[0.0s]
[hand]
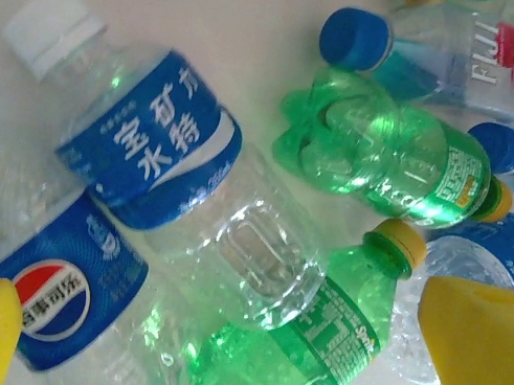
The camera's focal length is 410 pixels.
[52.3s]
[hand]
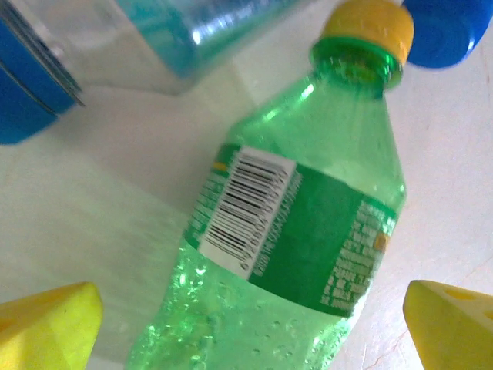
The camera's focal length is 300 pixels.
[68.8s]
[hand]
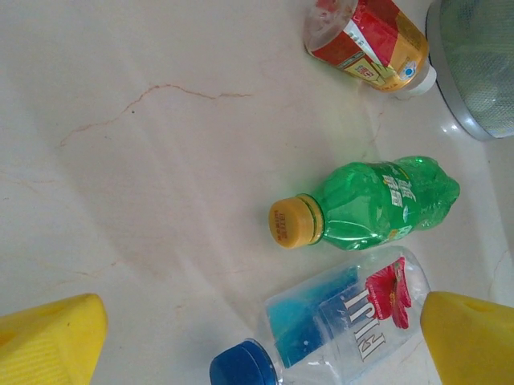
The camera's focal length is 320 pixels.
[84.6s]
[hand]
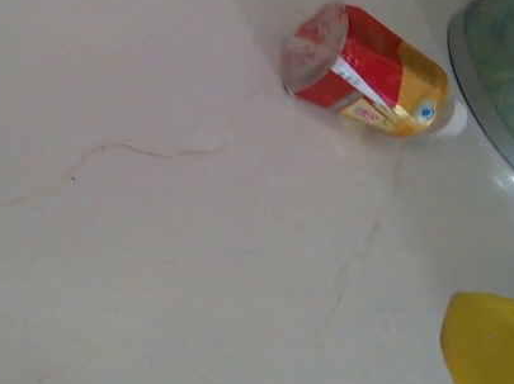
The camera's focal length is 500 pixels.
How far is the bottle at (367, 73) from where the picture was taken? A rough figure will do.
29 cm from the camera.
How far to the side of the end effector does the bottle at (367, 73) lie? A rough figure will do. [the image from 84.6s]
Probably 11 cm right.
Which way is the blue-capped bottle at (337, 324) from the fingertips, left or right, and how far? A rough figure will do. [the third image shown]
About 4 cm right, I think.
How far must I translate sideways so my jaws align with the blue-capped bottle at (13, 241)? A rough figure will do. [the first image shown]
For the blue-capped bottle at (13, 241): 7 cm left.
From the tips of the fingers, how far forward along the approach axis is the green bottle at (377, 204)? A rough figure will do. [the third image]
11 cm.
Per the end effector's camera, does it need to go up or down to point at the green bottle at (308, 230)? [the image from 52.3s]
The gripper should go up.
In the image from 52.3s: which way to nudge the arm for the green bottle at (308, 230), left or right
Pretty sure it's right.
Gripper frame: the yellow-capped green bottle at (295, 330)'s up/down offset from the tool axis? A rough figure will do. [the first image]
A correction of 9 cm down.
